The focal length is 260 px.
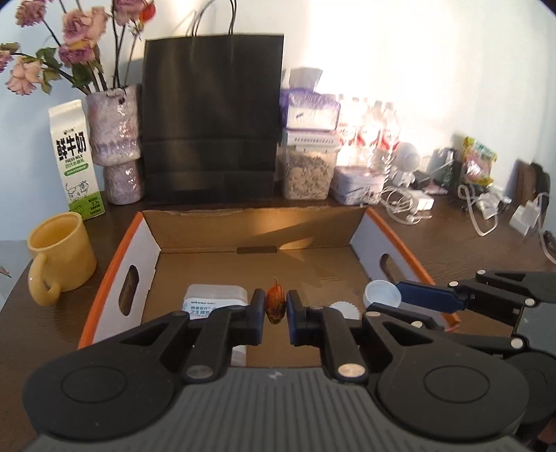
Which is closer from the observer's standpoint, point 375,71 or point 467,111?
point 375,71

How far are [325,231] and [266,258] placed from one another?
0.097m

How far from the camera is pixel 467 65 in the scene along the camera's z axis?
1.638 ft

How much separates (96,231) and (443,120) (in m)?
0.912

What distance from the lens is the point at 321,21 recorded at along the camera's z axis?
0.428 meters

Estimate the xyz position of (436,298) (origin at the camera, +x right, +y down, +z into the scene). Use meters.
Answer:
(0.110, 0.045, 0.149)

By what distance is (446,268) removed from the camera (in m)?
0.375

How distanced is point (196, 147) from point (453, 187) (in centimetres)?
70.7

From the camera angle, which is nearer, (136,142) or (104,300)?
(104,300)

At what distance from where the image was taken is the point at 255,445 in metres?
0.036

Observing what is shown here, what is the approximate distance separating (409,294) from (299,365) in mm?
134

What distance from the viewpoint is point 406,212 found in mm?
525

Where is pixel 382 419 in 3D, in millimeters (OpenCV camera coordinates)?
(22, 39, 41)

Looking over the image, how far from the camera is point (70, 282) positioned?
26.7 centimetres

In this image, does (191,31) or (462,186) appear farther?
(462,186)

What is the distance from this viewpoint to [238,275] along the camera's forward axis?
1.104 feet

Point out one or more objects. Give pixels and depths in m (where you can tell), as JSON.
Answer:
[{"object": "white ridged lid", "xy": [343, 309]}, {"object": "small orange dried fruit", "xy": [276, 304]}, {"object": "open cardboard box", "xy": [257, 233], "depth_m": 0.366}, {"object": "seed jar", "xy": [308, 170], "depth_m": 0.501}, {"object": "white cotton-swab case", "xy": [213, 298], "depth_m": 0.240}, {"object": "yellow mug", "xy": [58, 250], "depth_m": 0.240}]

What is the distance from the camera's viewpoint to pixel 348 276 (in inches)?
13.62
